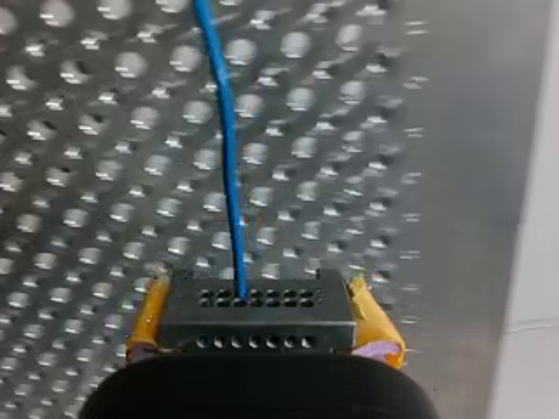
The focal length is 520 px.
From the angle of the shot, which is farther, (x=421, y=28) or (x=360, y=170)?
(x=360, y=170)

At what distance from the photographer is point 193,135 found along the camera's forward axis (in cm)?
20.4

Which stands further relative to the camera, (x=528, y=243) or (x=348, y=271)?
(x=528, y=243)

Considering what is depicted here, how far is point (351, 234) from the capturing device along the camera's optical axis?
0.767 ft

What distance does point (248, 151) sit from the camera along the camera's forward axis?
20.9cm

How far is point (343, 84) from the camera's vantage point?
7.83 inches

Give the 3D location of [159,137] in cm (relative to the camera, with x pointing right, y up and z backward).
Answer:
(-4.7, 2.8, -20.3)

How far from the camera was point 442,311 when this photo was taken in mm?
261

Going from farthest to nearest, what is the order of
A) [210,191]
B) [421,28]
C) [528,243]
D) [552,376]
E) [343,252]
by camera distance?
[552,376] → [528,243] → [343,252] → [210,191] → [421,28]

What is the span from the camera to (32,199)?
213 mm

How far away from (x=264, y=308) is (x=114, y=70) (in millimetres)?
120

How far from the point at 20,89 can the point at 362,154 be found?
132 mm

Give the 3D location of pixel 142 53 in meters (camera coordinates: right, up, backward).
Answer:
(-0.049, 0.056, -0.187)

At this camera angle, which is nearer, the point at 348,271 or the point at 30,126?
the point at 30,126

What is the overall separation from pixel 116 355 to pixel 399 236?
15.1 cm

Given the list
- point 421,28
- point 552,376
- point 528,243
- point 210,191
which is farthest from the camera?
point 552,376

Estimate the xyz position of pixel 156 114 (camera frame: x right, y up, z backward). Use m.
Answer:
(-0.047, 0.036, -0.198)

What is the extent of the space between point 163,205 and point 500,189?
0.142 metres

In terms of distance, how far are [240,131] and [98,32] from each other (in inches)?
2.42

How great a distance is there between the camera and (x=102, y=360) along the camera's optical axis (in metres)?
0.262

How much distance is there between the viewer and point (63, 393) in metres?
0.272

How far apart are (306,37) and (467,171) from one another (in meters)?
0.088

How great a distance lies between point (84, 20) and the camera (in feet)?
0.588
